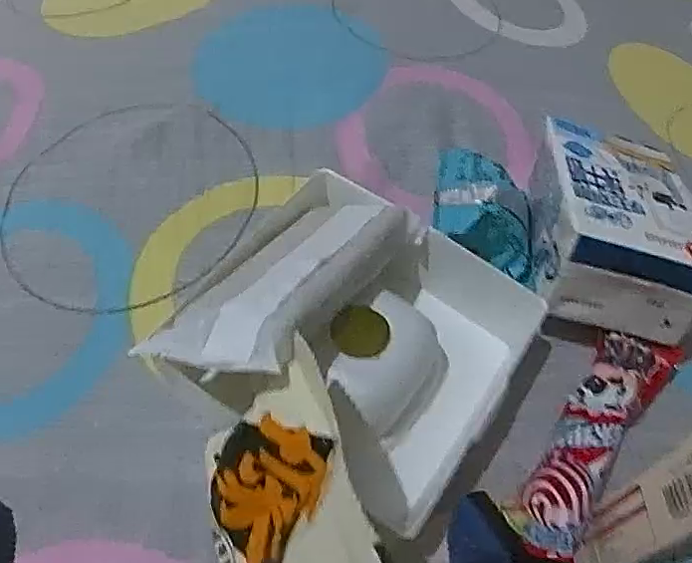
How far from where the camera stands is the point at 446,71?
0.31 metres

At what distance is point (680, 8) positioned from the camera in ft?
1.38

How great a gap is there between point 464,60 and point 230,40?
12.6 cm

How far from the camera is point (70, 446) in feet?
0.58

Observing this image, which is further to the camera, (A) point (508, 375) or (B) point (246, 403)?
(A) point (508, 375)

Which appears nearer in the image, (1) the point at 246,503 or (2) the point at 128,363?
(1) the point at 246,503

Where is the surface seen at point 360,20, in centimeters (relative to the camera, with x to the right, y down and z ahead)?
(1.3, -14.7, 32.5)

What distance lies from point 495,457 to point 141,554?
0.12 meters

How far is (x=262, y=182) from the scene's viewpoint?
249 millimetres

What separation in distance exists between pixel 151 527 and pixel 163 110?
185mm

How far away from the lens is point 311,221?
0.21 meters

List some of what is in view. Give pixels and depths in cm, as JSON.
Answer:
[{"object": "bed", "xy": [88, 85], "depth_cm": 27.1}, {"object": "crumpled teal wrapper", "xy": [481, 209], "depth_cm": 22.0}, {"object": "open white box", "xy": [396, 384], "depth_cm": 18.6}]

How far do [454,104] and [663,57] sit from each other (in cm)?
19.7

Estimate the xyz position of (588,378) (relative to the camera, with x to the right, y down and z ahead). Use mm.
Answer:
(89, 33, 208)

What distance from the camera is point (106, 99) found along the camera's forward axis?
0.873 ft

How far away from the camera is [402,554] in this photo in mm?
175

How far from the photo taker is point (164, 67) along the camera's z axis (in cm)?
28.3

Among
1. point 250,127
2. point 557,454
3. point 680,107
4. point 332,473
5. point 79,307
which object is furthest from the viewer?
point 680,107
